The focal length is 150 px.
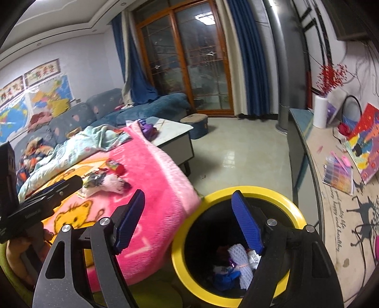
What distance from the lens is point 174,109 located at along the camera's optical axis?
2098 mm

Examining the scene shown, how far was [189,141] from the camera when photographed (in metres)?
1.07

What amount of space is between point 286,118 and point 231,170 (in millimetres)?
986

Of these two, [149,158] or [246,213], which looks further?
[149,158]

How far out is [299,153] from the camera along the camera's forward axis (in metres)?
0.61

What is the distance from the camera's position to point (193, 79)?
2338mm

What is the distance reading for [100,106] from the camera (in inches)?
96.28

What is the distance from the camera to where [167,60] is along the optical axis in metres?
2.27

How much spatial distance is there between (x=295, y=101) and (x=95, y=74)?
3751 millimetres

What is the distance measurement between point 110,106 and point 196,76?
1.83 meters

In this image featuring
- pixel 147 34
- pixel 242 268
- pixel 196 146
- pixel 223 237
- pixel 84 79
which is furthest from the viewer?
pixel 84 79

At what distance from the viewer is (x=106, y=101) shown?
2544mm

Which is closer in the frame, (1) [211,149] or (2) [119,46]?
(1) [211,149]

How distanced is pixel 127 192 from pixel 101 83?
11.304ft

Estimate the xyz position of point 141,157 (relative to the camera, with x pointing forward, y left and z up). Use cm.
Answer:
(46.0, 15.6, -0.6)

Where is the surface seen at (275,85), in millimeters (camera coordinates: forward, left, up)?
(1534, -1182, 953)

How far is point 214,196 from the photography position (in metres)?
0.33

